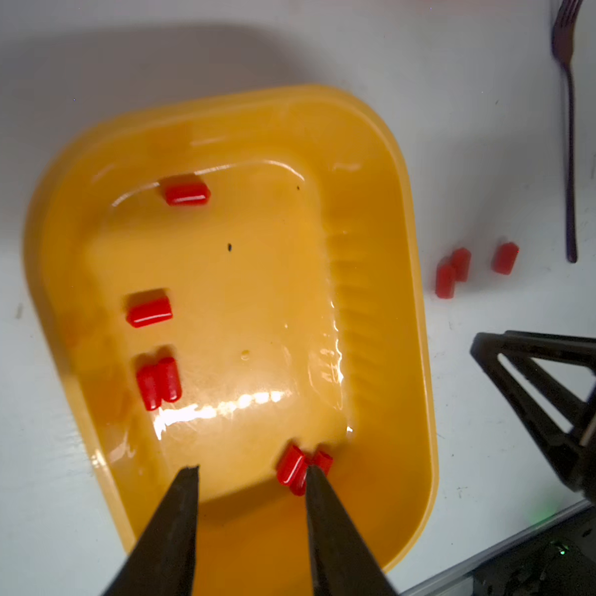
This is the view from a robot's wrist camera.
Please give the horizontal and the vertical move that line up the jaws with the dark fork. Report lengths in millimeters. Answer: 235 mm right, 139 mm up
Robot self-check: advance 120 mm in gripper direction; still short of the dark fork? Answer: yes
